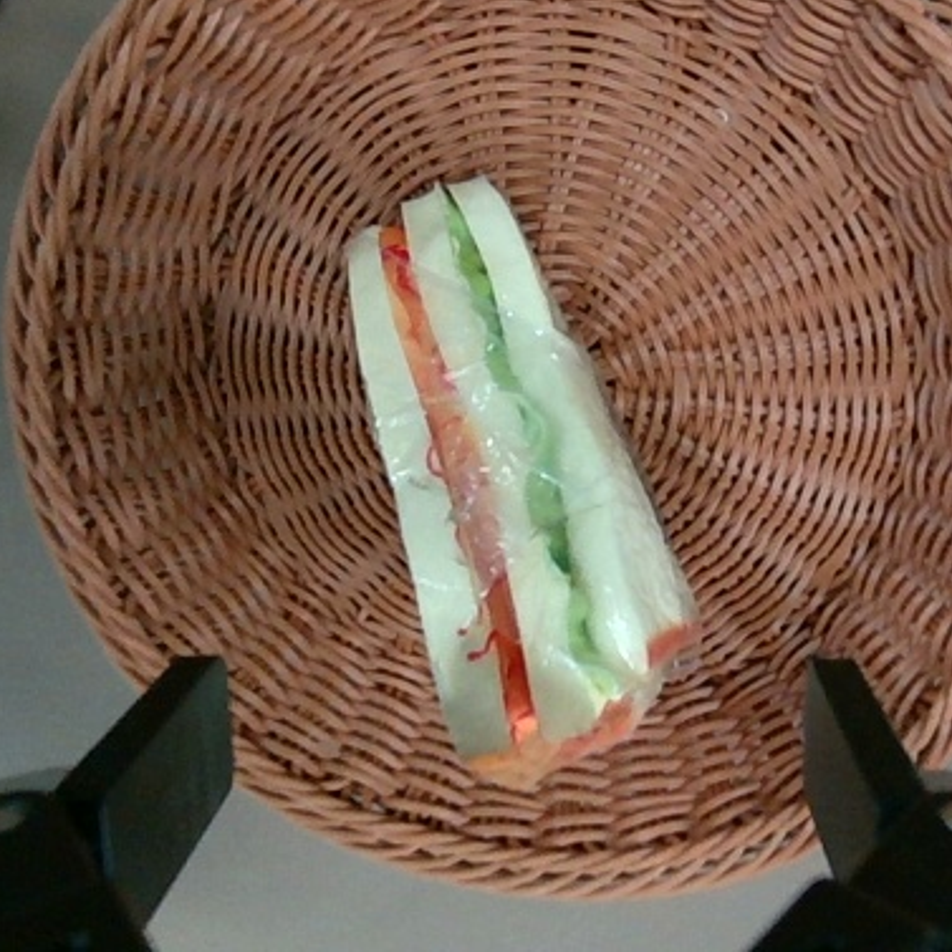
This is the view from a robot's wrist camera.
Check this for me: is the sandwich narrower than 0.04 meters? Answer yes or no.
No.
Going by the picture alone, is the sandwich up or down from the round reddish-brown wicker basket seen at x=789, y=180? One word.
Down.
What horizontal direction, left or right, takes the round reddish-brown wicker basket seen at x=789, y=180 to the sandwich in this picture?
Left.
